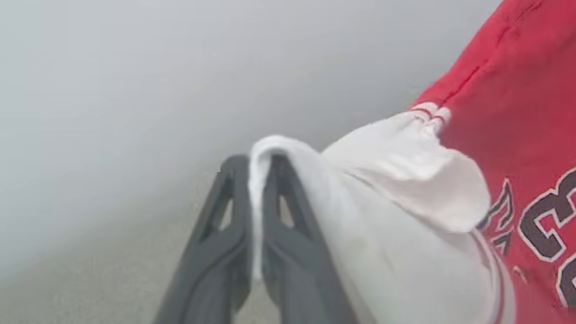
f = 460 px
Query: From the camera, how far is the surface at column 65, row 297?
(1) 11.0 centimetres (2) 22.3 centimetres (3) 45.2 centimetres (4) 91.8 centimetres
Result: 3
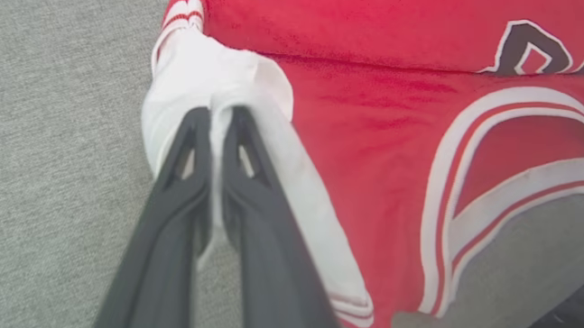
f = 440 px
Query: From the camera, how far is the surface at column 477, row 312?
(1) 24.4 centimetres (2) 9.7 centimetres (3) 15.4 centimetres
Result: 1
